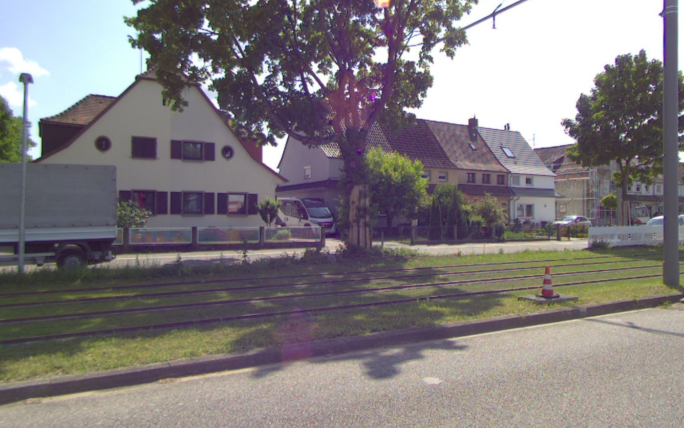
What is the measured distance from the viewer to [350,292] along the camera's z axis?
9.86 metres

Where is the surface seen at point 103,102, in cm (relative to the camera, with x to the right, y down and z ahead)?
(-1385, -619, 2920)

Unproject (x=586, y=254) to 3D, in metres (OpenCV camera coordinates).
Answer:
(9.17, 1.46, 18.86)

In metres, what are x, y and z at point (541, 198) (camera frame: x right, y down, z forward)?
(19.75, -1.54, 49.75)

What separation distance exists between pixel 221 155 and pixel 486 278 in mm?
20714

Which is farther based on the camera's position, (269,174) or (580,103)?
(269,174)

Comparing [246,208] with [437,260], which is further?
[246,208]

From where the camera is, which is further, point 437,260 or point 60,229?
point 437,260

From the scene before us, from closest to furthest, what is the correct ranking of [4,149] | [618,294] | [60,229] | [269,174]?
1. [618,294]
2. [60,229]
3. [269,174]
4. [4,149]

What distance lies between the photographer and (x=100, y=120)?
26.0 metres

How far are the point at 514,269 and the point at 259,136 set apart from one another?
43.2 feet

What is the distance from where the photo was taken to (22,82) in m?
11.7

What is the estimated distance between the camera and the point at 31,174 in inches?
500

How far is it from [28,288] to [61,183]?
3755 mm

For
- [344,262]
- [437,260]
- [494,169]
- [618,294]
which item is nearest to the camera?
[618,294]

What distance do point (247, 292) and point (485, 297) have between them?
4400 mm

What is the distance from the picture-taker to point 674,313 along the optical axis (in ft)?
25.8

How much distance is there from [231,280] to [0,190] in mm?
6193

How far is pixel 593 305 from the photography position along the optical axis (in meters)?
8.43

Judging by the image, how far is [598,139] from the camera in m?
25.1

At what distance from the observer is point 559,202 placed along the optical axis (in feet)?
183

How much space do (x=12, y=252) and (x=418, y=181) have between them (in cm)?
2632

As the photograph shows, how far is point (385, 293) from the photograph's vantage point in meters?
9.69
